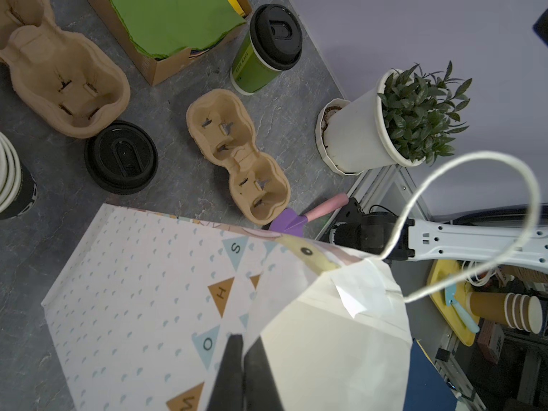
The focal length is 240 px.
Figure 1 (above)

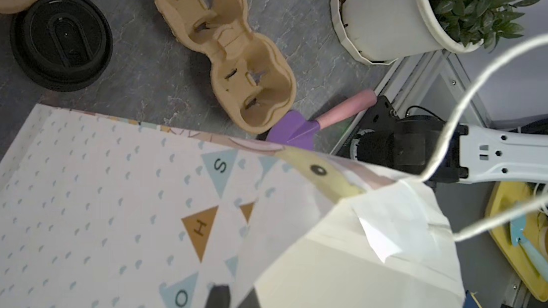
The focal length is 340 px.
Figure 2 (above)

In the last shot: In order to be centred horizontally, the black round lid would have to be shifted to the right.
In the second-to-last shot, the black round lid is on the left.
